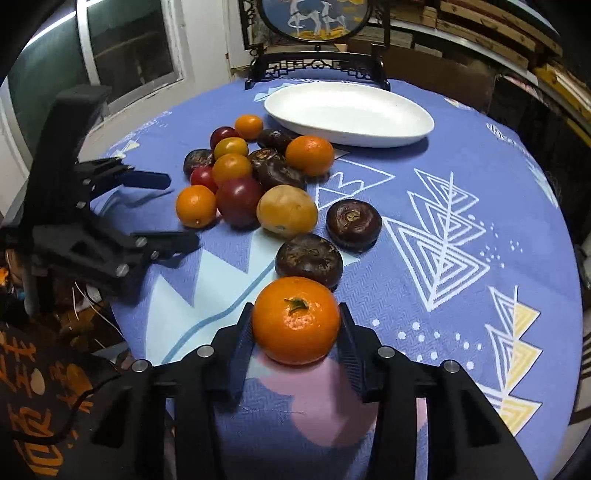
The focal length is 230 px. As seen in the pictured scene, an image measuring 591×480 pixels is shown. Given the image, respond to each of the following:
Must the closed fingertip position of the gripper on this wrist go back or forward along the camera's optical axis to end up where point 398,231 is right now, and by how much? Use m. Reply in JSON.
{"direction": "forward", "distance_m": 0.040}

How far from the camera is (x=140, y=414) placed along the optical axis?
0.040 m

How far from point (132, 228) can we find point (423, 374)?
25.5 cm

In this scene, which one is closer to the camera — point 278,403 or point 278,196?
point 278,403

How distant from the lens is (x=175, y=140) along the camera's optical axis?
1.000 feet

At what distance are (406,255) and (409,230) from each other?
26 millimetres

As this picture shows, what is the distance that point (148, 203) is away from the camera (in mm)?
208

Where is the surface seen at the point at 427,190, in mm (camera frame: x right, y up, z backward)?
(134, 62, -201)

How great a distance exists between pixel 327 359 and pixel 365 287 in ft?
0.175

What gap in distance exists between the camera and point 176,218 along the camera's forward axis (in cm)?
18.9

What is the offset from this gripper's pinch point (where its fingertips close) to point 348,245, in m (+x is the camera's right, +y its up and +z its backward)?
(0.035, 0.041, -0.025)

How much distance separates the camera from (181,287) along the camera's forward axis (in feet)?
0.472

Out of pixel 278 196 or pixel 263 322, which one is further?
pixel 278 196

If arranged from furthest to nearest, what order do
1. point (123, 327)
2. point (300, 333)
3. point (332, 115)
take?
point (332, 115)
point (123, 327)
point (300, 333)

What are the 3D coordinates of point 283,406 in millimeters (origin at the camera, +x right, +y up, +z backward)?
(-7, -79, -97)

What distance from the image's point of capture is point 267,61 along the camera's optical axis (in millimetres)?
470

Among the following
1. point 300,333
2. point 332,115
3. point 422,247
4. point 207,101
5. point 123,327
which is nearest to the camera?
point 300,333

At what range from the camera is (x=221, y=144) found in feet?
0.690

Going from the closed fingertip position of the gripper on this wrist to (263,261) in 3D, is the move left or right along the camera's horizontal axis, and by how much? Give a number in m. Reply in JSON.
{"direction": "left", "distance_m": 0.024}

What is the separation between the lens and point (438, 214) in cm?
17.9

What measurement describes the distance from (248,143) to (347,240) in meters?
0.203

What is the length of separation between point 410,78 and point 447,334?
52.13 inches

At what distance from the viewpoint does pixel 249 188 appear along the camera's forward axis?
16.2 cm

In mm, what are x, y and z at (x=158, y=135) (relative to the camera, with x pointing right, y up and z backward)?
(-263, 221, -332)

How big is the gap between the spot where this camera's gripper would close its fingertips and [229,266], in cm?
6.0

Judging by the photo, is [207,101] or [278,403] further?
[207,101]

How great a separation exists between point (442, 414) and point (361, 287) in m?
0.100
